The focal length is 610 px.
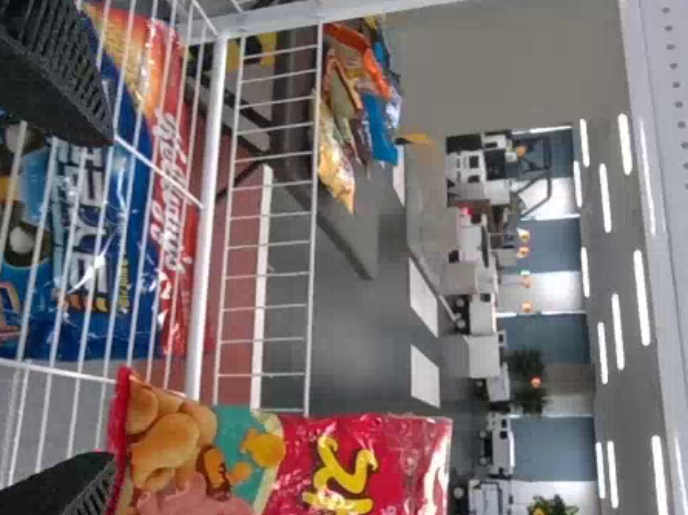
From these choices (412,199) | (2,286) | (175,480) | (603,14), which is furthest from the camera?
(412,199)

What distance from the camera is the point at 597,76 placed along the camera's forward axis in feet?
6.864

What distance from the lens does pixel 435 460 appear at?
41.2 cm

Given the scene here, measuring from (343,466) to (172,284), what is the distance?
206 millimetres

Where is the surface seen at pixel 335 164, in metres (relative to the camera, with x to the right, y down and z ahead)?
(-0.017, -0.197, 1.308)

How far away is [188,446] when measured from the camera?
363 mm

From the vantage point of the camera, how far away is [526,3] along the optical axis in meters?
1.841

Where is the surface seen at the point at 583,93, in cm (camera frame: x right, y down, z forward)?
(85.2, -58.3, 217.4)

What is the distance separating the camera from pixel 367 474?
14.87 inches

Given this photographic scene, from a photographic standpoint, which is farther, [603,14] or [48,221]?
[603,14]

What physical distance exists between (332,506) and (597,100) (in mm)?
2193

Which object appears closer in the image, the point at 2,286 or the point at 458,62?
the point at 2,286

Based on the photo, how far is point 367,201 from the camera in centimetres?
170.5

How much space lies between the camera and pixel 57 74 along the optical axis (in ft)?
0.427

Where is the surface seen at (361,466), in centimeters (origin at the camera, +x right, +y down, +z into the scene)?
(1.1, 13.3, 37.9)

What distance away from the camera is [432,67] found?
212.5cm

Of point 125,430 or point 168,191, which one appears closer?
point 125,430

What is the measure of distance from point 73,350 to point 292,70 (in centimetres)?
96.4

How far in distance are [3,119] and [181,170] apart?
131 millimetres

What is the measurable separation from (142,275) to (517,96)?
2.015 meters

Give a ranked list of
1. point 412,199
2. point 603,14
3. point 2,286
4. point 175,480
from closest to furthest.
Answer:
point 175,480 → point 2,286 → point 603,14 → point 412,199

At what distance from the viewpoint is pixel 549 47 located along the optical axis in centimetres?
198.1

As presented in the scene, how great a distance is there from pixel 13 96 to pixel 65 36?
1.7 centimetres
